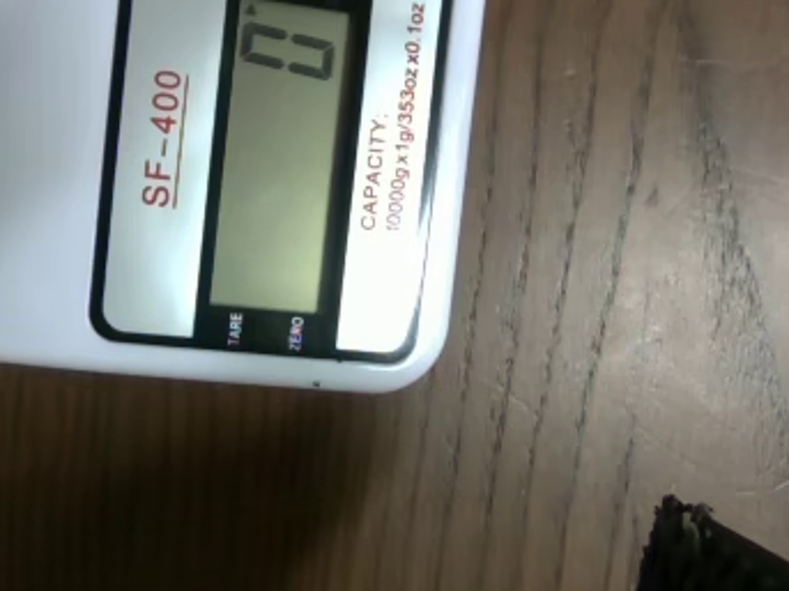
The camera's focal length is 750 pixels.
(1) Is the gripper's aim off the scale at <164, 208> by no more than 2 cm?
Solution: No.
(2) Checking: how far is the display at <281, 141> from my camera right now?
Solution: ~12.8 cm.
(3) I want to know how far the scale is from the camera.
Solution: ~12.5 cm.
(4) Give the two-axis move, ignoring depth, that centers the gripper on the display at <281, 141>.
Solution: Left by 0.2 cm; up by 3.9 cm.
